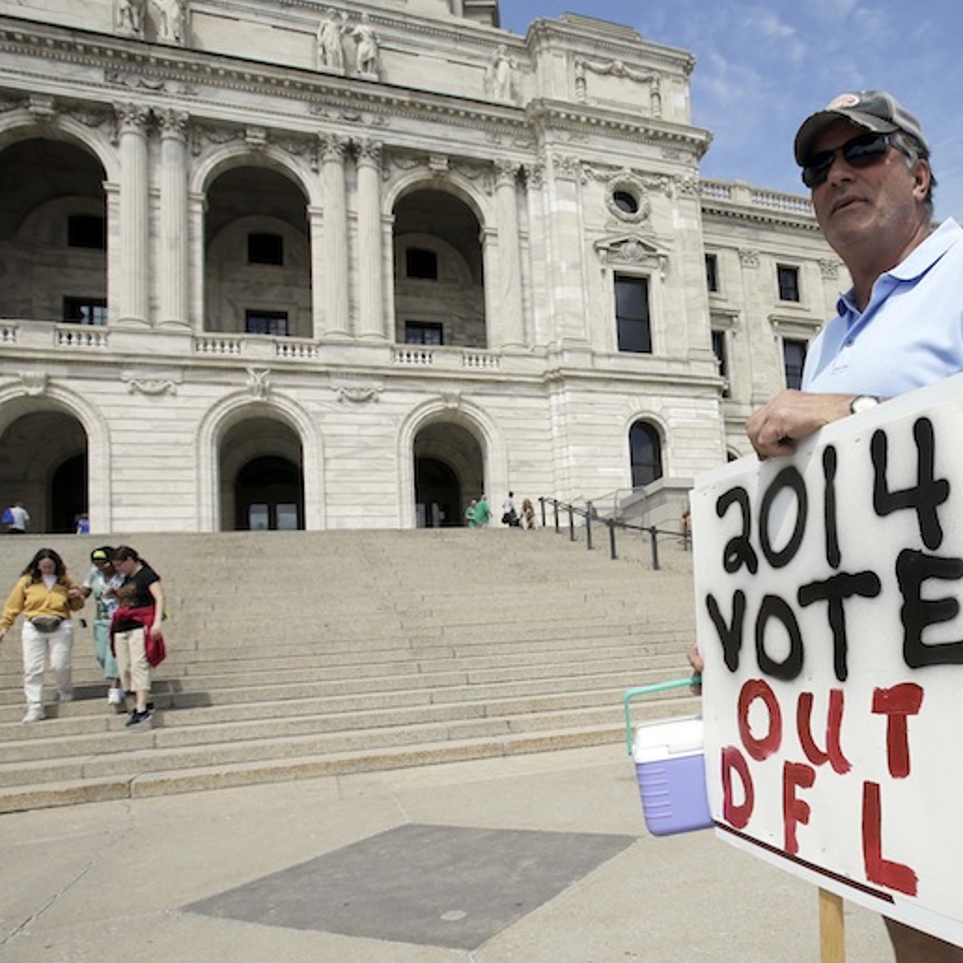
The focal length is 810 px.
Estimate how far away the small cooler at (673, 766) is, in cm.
191.1
